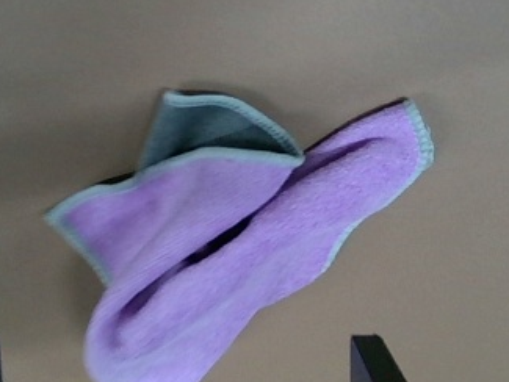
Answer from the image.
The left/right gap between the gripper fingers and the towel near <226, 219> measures 0.015 metres right.
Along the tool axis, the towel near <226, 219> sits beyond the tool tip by 0.116 metres.
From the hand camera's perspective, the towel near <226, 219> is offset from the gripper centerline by 0.003 metres up.
